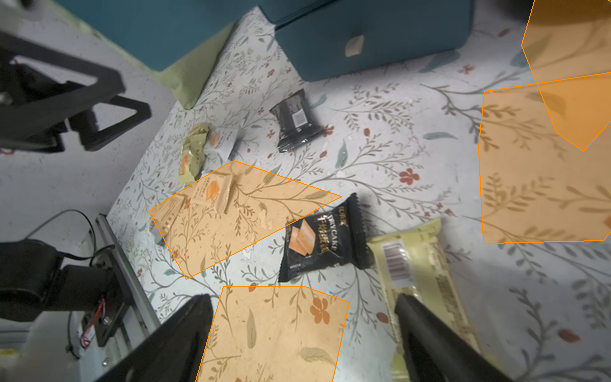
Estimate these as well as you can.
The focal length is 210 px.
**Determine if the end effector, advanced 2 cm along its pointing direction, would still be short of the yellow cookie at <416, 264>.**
yes

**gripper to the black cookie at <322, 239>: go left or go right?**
right

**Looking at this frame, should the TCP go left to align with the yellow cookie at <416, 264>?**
no

